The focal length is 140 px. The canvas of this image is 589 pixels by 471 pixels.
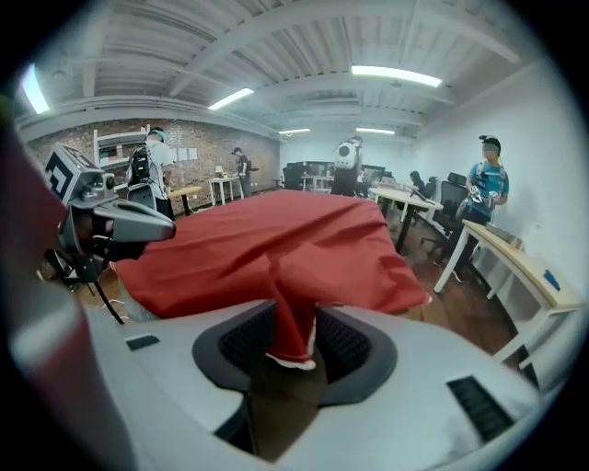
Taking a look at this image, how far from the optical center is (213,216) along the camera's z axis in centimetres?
52.9

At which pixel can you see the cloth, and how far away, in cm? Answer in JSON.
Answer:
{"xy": [275, 240], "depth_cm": 36.1}

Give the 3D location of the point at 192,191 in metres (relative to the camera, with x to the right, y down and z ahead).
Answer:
(-1.425, -0.554, 1.635)

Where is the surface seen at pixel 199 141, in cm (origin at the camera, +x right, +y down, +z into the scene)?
(-250.6, -236.1, 280.8)

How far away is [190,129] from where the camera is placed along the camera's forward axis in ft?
8.152

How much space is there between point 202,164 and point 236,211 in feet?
12.386

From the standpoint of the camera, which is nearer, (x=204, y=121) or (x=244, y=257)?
(x=244, y=257)

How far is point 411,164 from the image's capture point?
11.874 ft

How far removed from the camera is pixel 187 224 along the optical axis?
44.9 cm

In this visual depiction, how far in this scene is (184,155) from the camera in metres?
2.589

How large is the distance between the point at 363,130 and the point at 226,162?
172.57 inches

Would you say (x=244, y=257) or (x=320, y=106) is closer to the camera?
(x=244, y=257)

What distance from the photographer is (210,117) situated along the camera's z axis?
2.735 m

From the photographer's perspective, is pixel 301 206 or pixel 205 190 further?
pixel 205 190

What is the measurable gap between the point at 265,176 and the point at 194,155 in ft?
10.530

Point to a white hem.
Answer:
[296,364]

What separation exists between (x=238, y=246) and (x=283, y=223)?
7.64 inches

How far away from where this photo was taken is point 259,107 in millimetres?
3147

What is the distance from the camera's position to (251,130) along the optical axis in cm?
422.9
